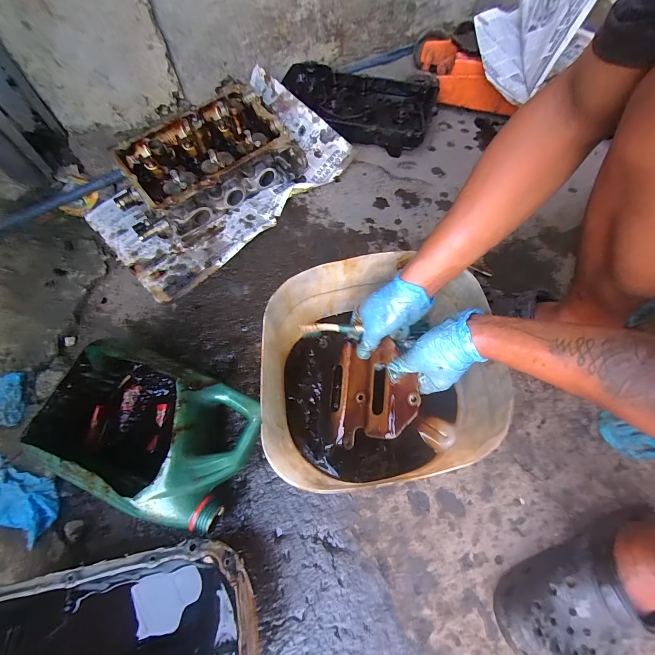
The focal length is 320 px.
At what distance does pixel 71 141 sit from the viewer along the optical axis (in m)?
0.694

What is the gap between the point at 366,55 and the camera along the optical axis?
883 millimetres

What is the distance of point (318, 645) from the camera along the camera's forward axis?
0.404 metres

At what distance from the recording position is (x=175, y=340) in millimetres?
591

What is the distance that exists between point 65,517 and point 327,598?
1.280 ft

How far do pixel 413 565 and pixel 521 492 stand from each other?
187 mm

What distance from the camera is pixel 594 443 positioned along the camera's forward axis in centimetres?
49.0

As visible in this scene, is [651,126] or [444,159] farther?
[444,159]

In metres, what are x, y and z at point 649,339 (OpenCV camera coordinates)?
(0.265, 0.010, 0.263)

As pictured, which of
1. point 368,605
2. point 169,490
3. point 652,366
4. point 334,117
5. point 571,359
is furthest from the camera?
point 334,117

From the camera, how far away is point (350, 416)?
1.541ft

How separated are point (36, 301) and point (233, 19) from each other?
2.341 ft

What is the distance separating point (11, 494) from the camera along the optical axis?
1.520 ft

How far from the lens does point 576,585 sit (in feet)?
1.232

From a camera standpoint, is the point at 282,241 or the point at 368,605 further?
the point at 282,241

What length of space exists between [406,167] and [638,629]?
32.66 inches

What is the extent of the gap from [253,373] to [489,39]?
879 mm

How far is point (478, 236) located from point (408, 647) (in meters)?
0.506

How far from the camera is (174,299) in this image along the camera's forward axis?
623 mm

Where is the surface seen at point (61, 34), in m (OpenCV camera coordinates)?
(-0.449, -0.496, 0.543)

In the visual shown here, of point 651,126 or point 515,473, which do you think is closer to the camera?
point 651,126

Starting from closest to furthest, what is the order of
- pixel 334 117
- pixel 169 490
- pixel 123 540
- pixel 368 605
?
pixel 169 490
pixel 368 605
pixel 123 540
pixel 334 117

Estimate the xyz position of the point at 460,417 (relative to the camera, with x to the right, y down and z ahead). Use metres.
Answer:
(0.203, 0.138, 0.490)
